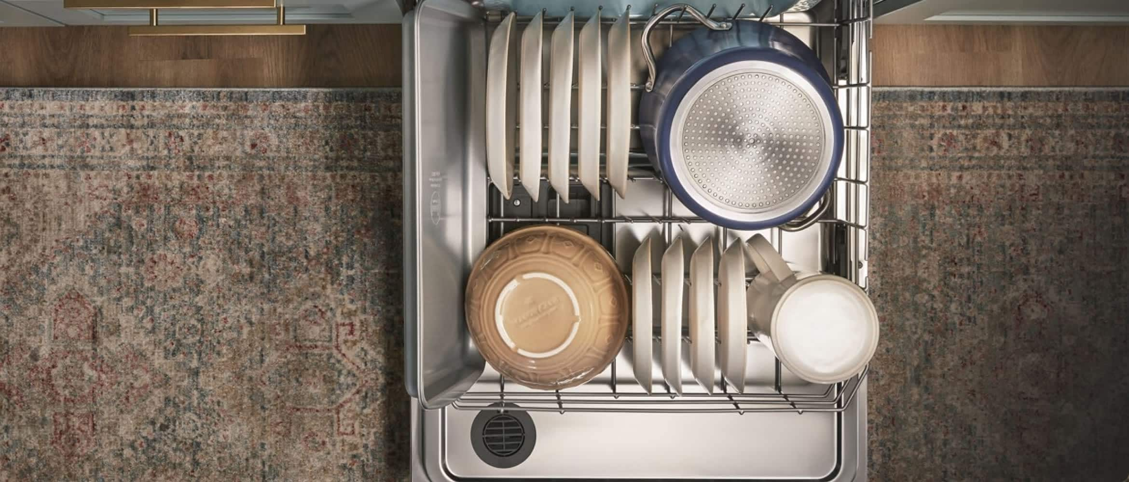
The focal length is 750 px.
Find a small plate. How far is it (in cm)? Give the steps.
Location: (560, 104)
Edges: (562, 199), (565, 16)
Size in the image = √((565 − 562)² + (199 − 16)²) = 183 px
Actual size ≈ 19.1 cm
Depth = focal length × actual size ÷ size in the image = 750 × 19.1 ÷ 183 = 78.3 cm
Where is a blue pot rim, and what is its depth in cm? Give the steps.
Location: (702, 73)
Edges: (657, 151), (838, 104)
Size in the image = √((838 − 657)² + (151 − 104)²) = 187 px
Actual size ≈ 18.8 cm
Depth = focal length × actual size ÷ size in the image = 750 × 18.8 ÷ 187 = 75.4 cm
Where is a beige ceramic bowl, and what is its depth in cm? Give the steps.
Location: (546, 307)
Edges: (491, 244), (602, 370)
Size in the image = √((602 − 491)² + (370 − 244)²) = 168 px
Actual size ≈ 18.9 cm
Depth = focal length × actual size ÷ size in the image = 750 × 18.9 ÷ 168 = 84.4 cm
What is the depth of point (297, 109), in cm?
106.5
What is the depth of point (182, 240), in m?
1.076
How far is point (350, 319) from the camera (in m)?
1.079
